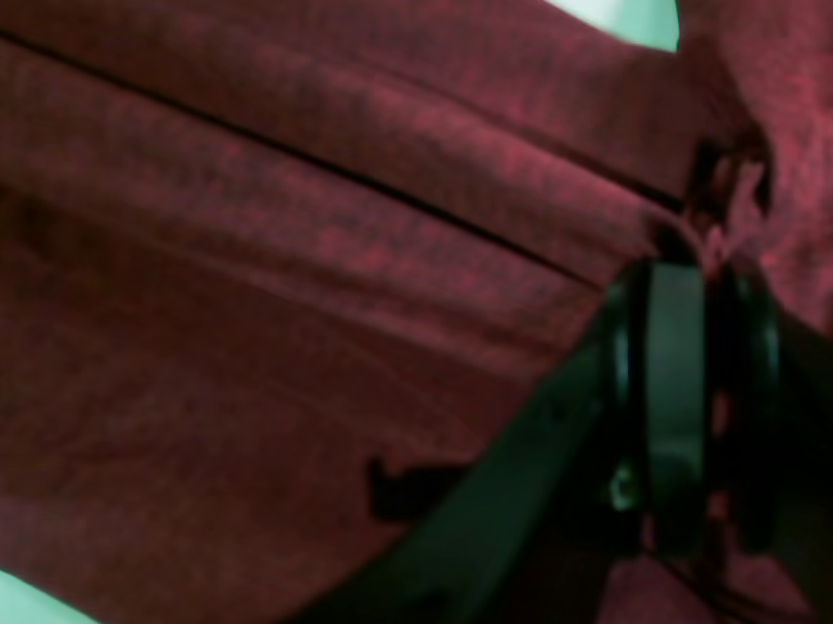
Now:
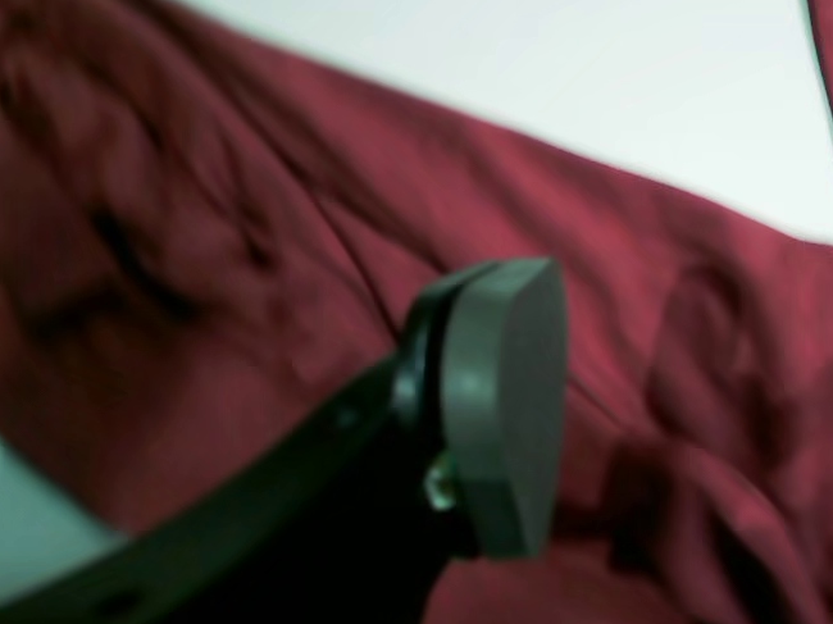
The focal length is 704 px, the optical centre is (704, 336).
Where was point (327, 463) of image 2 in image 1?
on the gripper
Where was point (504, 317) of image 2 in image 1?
on the gripper
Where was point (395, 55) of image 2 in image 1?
out of view
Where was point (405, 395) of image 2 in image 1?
on the gripper
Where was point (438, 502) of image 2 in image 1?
on the gripper
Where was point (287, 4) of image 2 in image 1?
out of view
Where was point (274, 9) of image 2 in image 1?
out of view
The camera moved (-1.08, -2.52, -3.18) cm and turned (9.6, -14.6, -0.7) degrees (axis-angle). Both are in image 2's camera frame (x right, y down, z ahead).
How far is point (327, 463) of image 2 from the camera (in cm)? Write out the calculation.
Same point in image 1: it moves with the camera, so can't triangulate
Estimated depth: about 6.8 cm
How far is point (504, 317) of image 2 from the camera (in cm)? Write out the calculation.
Same point in image 1: it moves with the camera, so can't triangulate
Estimated depth: about 8.3 cm
